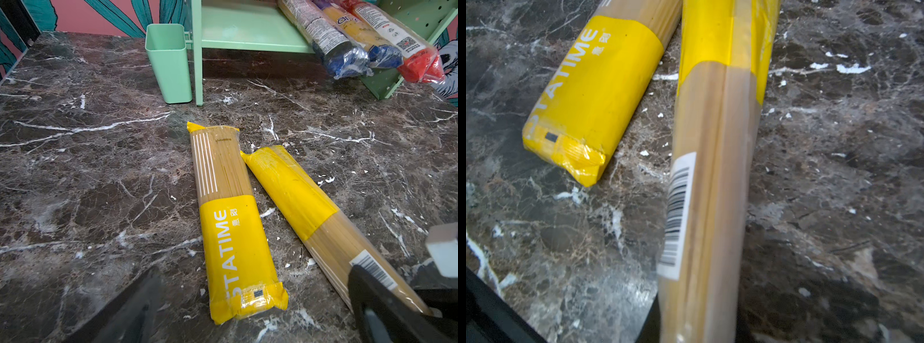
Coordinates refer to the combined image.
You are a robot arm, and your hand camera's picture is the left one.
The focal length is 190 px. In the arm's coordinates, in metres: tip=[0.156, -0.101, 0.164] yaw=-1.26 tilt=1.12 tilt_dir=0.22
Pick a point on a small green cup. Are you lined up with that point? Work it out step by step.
Small green cup: pixel (168, 62)
Where the gripper would land if lowered vertically: (227, 299)
Error right in the picture: about -0.123 m
Error up in the picture: about 0.300 m
Picture right, in the arm's axes = (cos(yaw), sin(yaw)) = (cos(-1.26), sin(-1.26)) = (0.306, -0.952)
Picture up, in the arm's axes = (-sin(yaw), cos(yaw)) = (0.952, 0.306)
Move = error right * picture right + error up * picture up = -0.123 * (0.306, -0.952) + 0.300 * (0.952, 0.306) = (0.248, 0.209) m
New position = tip + move = (0.156, -0.101) + (0.248, 0.209) = (0.404, 0.108) m
Distance to move = sqrt(0.248^2 + 0.209^2) = 0.324 m
Lined up (within 0.02 m)? 0.324 >= 0.02, so no
